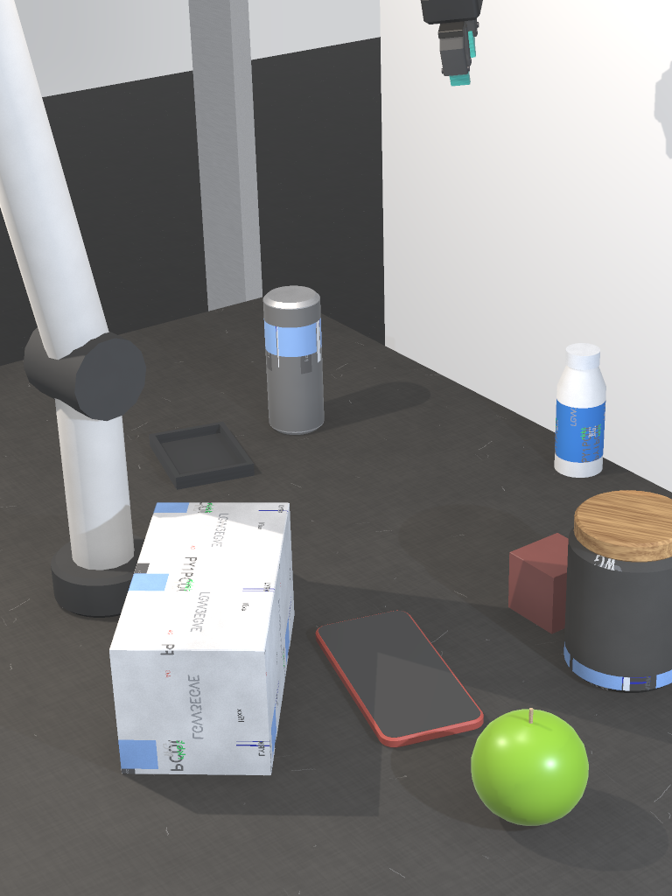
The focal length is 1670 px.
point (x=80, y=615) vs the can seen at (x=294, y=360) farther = The can seen at (x=294, y=360).
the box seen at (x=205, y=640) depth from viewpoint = 3.6 feet.
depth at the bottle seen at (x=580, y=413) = 4.8 feet.
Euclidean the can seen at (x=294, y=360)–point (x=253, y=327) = 1.0 feet.
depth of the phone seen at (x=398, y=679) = 3.9 feet.
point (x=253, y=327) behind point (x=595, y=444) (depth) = 1.2 feet.
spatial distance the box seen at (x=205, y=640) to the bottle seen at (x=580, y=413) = 1.7 feet.
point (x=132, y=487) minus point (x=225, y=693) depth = 1.4 feet.
